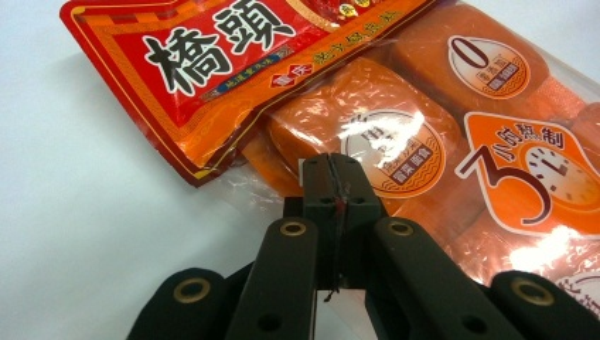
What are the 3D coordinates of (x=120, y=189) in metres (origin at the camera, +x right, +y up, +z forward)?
(-0.068, -0.007, 0.116)

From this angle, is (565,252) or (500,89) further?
(500,89)

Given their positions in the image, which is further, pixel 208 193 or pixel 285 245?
pixel 208 193

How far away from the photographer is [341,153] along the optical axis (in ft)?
0.313

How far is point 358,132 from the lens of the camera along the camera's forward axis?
9.8 cm

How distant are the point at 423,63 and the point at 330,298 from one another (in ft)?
0.297

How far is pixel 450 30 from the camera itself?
0.427 feet

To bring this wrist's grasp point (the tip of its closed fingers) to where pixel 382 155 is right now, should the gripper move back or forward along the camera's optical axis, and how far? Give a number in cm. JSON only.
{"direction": "back", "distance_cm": 1.9}

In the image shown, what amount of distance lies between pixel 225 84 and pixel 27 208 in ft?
0.280

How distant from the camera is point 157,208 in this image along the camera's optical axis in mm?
114

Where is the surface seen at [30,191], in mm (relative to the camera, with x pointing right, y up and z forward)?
(-100, -8, 113)

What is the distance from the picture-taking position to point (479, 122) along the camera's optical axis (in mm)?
116

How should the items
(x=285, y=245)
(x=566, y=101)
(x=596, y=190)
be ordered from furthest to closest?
(x=566, y=101) → (x=596, y=190) → (x=285, y=245)

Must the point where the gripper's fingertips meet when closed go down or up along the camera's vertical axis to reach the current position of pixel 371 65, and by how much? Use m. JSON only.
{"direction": "up", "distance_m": 0.047}

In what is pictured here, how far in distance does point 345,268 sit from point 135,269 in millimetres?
72

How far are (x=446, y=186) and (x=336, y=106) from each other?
4.2 centimetres

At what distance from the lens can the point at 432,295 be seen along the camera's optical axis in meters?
0.052

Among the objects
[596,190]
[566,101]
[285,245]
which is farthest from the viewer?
[566,101]

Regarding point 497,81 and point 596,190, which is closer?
point 596,190

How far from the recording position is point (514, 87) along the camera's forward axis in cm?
12.6

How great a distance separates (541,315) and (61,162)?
0.501 ft

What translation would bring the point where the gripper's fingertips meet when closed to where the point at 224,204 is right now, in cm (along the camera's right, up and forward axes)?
(-3.8, -0.5, 0.1)

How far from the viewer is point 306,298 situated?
52 millimetres

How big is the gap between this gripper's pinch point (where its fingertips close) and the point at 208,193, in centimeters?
4.5

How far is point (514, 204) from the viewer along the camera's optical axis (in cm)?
10.0

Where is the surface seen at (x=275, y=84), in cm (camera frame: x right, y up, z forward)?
(-0.9, 3.2, 11.4)

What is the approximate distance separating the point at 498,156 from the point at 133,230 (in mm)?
133
